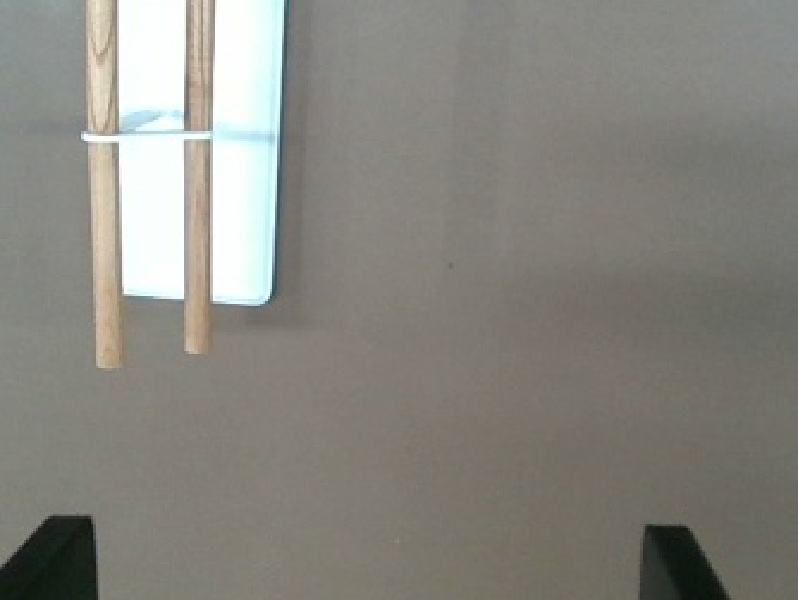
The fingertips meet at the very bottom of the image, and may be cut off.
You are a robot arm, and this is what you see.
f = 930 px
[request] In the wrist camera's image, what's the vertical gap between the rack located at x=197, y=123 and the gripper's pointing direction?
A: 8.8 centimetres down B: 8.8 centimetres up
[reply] B
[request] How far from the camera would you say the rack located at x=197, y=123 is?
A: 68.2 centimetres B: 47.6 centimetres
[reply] B
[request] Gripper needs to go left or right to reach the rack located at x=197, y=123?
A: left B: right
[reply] A
